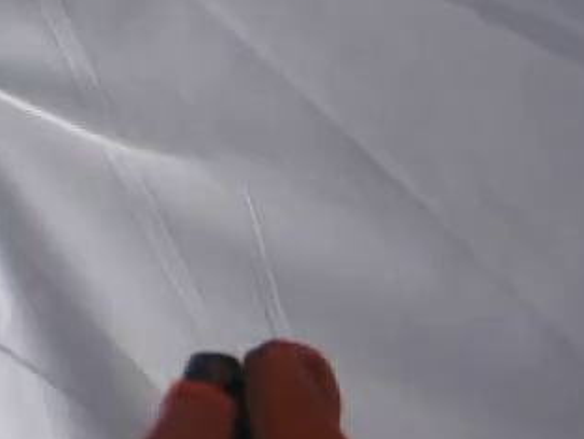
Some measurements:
Give the depth of the point at (x=372, y=17) relative to the camera.
=> About 36.0 centimeters
Give the depth of the point at (x=237, y=273) relative to the camera.
=> About 37.6 centimeters
Estimate the camera's range to the point at (x=293, y=225).
=> About 36.9 centimeters
